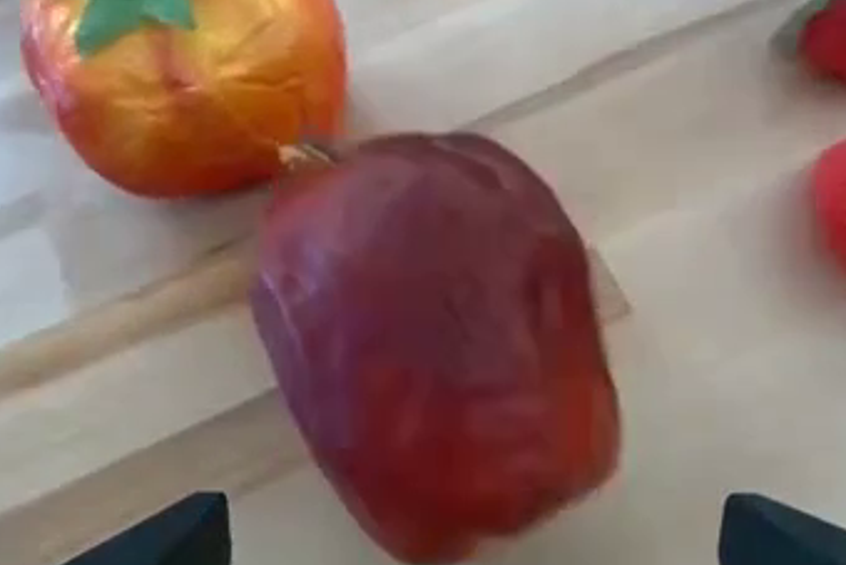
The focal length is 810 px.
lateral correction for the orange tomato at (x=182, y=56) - Left.
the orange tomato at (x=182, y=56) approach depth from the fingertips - 3.9 in.
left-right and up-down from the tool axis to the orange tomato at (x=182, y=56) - Left: 2.4 in / up: 2.5 in.
